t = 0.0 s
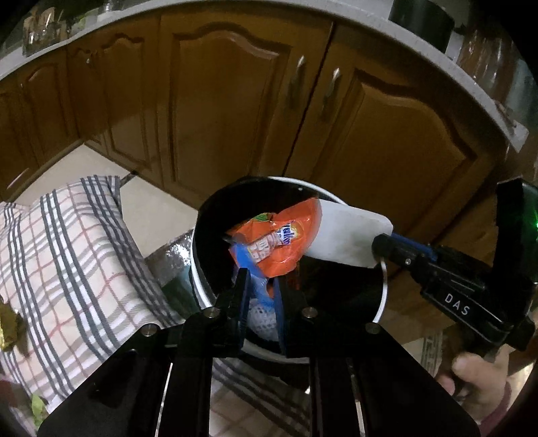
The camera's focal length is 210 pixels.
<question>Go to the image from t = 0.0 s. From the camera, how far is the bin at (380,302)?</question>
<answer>16.6 cm</answer>
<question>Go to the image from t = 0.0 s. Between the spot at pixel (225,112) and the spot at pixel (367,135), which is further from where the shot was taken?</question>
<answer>the spot at pixel (225,112)</answer>
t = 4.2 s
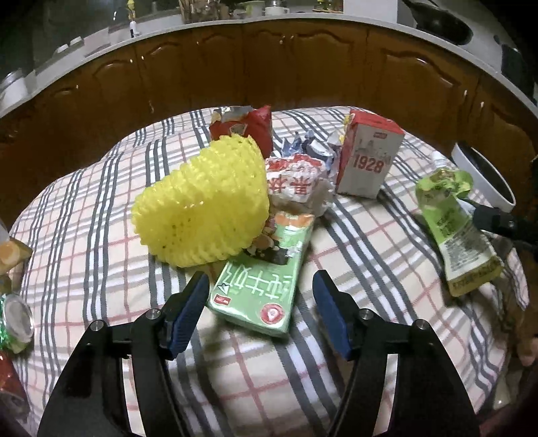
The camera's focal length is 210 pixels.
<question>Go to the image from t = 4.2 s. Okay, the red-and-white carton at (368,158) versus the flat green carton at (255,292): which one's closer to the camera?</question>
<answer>the flat green carton</answer>
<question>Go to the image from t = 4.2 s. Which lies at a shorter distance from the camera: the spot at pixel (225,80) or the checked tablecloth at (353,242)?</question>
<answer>the checked tablecloth at (353,242)</answer>
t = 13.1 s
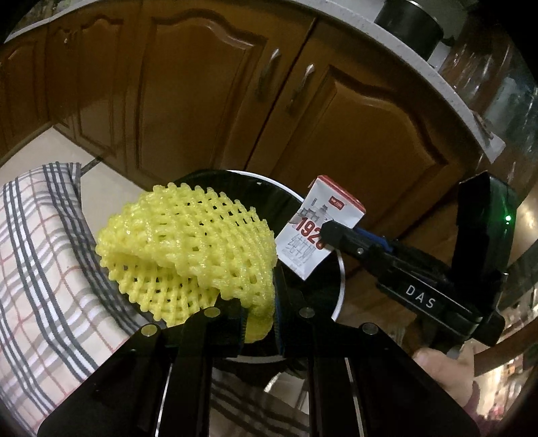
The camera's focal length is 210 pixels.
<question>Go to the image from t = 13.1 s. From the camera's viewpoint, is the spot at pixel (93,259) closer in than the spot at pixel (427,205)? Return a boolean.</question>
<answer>true</answer>
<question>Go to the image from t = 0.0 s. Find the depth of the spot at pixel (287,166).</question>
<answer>49.8 cm</answer>
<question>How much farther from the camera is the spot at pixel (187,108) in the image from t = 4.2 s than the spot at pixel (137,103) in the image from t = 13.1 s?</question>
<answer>70.6 cm</answer>
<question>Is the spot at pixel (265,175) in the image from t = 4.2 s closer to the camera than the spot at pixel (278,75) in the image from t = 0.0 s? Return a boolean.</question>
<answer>true</answer>
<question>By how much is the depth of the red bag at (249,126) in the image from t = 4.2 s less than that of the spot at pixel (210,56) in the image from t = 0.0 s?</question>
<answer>20.2 cm</answer>
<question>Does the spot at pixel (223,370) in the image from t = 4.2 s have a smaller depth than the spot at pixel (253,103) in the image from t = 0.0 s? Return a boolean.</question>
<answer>true</answer>
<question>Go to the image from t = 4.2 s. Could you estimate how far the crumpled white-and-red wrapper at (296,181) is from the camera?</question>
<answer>13.9 cm</answer>
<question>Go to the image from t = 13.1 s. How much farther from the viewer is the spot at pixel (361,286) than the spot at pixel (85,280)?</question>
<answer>54.1 cm</answer>
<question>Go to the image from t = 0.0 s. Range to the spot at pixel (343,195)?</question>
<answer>48.0 cm</answer>
